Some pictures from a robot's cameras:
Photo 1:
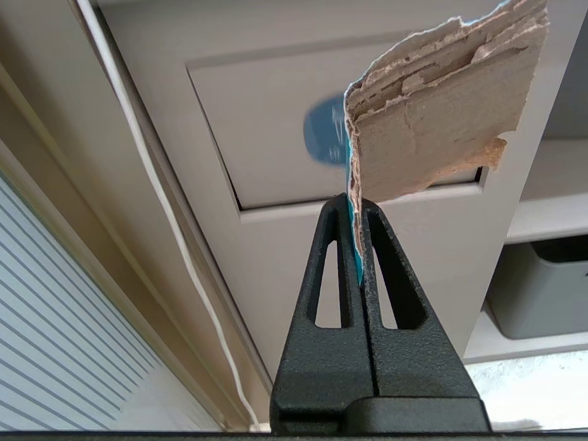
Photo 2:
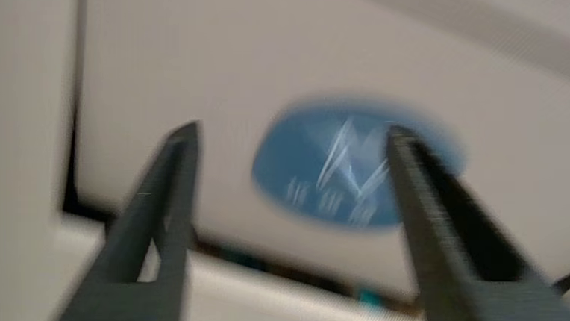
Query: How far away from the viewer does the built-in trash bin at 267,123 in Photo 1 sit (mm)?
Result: 408 mm
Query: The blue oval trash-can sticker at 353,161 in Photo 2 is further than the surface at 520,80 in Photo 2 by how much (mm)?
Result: 36 mm
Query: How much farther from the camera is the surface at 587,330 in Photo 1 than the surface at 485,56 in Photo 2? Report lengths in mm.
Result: 644 mm
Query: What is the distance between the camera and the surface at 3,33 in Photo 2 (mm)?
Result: 185 mm
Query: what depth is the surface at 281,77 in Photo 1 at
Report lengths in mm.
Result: 366 mm
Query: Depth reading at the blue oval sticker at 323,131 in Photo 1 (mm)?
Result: 420 mm
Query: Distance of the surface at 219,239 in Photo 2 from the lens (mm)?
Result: 279 mm
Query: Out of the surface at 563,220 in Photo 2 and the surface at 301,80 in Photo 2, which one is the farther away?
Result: the surface at 563,220 in Photo 2
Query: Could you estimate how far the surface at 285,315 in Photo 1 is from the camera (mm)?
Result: 681 mm
